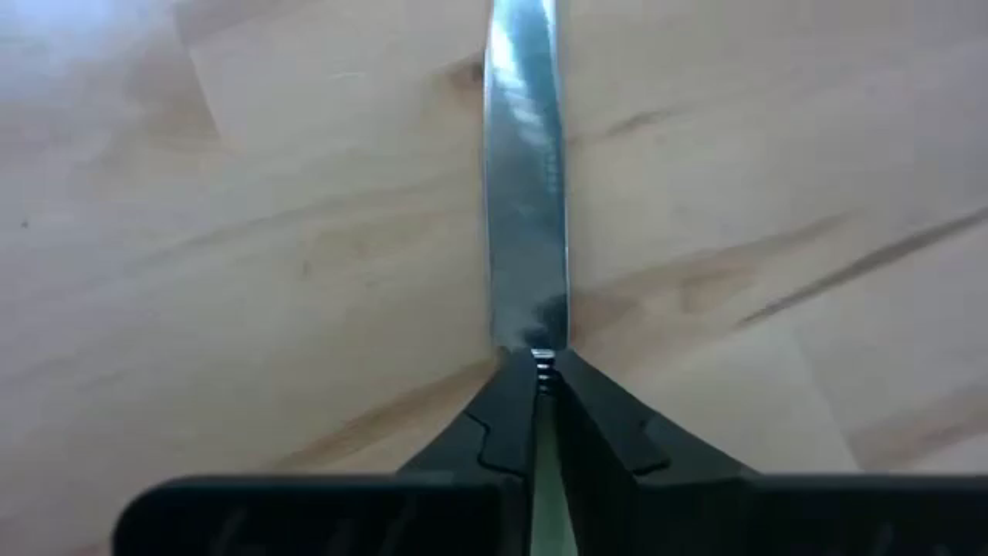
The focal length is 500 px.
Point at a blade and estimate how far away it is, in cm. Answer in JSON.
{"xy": [522, 121], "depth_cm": 12.3}
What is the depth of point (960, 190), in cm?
12.2
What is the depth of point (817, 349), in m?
0.118
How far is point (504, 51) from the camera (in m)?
0.125
